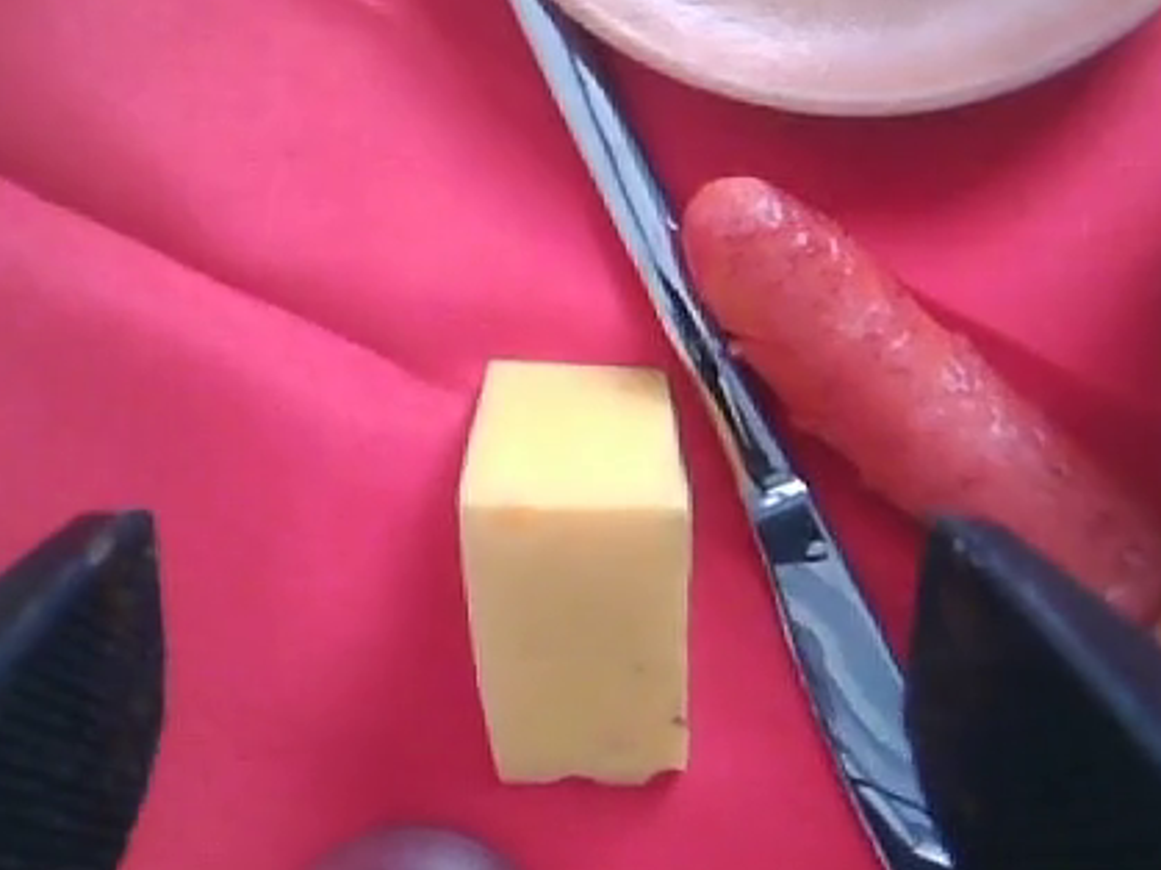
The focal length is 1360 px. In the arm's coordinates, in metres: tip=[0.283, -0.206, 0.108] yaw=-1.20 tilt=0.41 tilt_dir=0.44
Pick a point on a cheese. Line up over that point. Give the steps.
Cheese: pixel (572, 497)
Spot straight below the gripper: (561, 494)
Gap right in the image: about 0.002 m
Gap up in the image: about -0.001 m
Image right, in the arm's axes = (cos(yaw), sin(yaw)) = (cos(-1.20), sin(-1.20)) = (0.362, -0.932)
Image up, in the arm's axes = (-sin(yaw), cos(yaw)) = (0.932, 0.362)
Move = gap right * image right + gap up * image up = 0.002 * (0.362, -0.932) + (-0.001) * (0.932, 0.362) = (0.000, -0.002) m
Target = tip + move = (0.283, -0.206) + (0.000, -0.002) = (0.283, -0.208) m
Distance to move = sqrt(0.000^2 + (-0.002)^2) = 0.002 m
Lined up before moving (within 0.02 m)? 0.002 < 0.02, so yes
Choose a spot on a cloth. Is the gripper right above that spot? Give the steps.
Cloth: pixel (195, 192)
Spot straight below the gripper: (561, 494)
Gap right in the image: about -0.066 m
Gap up in the image: about 0.048 m
Image right, in the arm's axes = (cos(yaw), sin(yaw)) = (cos(-1.20), sin(-1.20)) = (0.362, -0.932)
Image up, in the arm's axes = (-sin(yaw), cos(yaw)) = (0.932, 0.362)
Move = gap right * image right + gap up * image up = -0.066 * (0.362, -0.932) + 0.048 * (0.932, 0.362) = (0.021, 0.079) m
Target = tip + move = (0.283, -0.206) + (0.021, 0.079) = (0.304, -0.127) m
Distance to move = sqrt(0.021^2 + 0.079^2) = 0.082 m
Lined up (within 0.02 m)? 0.082 >= 0.02, so no
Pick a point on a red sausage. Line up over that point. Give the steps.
Red sausage: pixel (874, 378)
Spot straight below the gripper: (561, 494)
Gap right in the image: about 0.049 m
Gap up in the image: about 0.016 m
Image right, in the arm's axes = (cos(yaw), sin(yaw)) = (cos(-1.20), sin(-1.20)) = (0.362, -0.932)
Image up, in the arm's axes = (-sin(yaw), cos(yaw)) = (0.932, 0.362)
Move = gap right * image right + gap up * image up = 0.049 * (0.362, -0.932) + 0.016 * (0.932, 0.362) = (0.033, -0.040) m
Target = tip + move = (0.283, -0.206) + (0.033, -0.040) = (0.316, -0.246) m
Distance to move = sqrt(0.033^2 + (-0.040)^2) = 0.052 m
Lined up before moving (within 0.02 m)? 0.052 >= 0.02, so no
